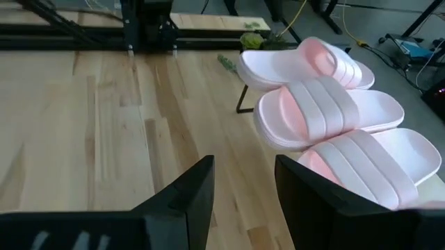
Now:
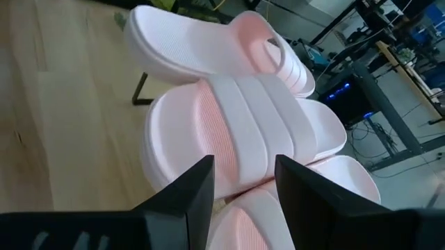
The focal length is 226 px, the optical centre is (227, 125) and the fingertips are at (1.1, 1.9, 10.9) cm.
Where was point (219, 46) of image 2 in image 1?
[292, 64]
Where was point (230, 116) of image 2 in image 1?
[301, 103]
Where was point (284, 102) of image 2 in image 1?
[335, 92]
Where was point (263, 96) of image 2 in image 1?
[321, 90]
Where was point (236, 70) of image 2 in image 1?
[305, 77]
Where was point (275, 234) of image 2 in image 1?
[334, 161]
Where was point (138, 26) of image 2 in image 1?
[244, 62]
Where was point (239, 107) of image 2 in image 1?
[306, 98]
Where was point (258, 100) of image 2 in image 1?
[318, 92]
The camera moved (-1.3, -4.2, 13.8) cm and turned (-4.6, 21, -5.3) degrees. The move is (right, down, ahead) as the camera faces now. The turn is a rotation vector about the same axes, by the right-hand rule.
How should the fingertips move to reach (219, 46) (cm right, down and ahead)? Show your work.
In image 1: (292, 64)
Lens distortion: small
Without the rotation = (292, 64) rotated by (4.6, -21, 5.3) degrees = (214, 49)
Shift in x = 214 - 219 = -5 px, too small to triangulate
Depth by eye ≈ 24.8 cm
Right of the camera = (x - centre x) * depth / focal length = (219 - 227) * 24.8 / 226 = -0.9 cm
Down from the camera = (y - centre y) * depth / focal length = (46 - 125) * 24.8 / 226 = -8.7 cm
Offset = (right, down, depth) - fingertips = (-0.9, -8.7, 24.8) - (1.1, 1.9, 10.9) = (-2.0, -10.6, 13.9) cm
Would the fingertips close on that exact spot? no
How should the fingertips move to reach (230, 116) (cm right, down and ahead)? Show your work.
In image 1: (301, 103)
Lens distortion: small
Without the rotation = (301, 103) rotated by (4.6, -21, 5.3) degrees = (218, 89)
Shift in y = 89 - 116 = -27 px
Pixels from centre = 89 - 125 = -36 px
Depth = (focal length * move down - pixels from centre * move ahead) / shift = (226 * (-4.2) - (-36) * 13.8) / (-27) = (-949.2 - (-496.8)) / (-27) = -452.4 / (-27) = 16.8 cm
Right of the camera = (x - centre x) * depth / focal length = (230 - 227) * 16.8 / 226 = 0.2 cm
Down from the camera = (y - centre y) * depth / focal length = (116 - 125) * 16.8 / 226 = -0.7 cm
Offset = (right, down, depth) - fingertips = (0.2, -0.7, 16.8) - (1.1, 1.9, 10.9) = (-0.9, -2.6, 5.9) cm
Would the fingertips close on that exact spot? no
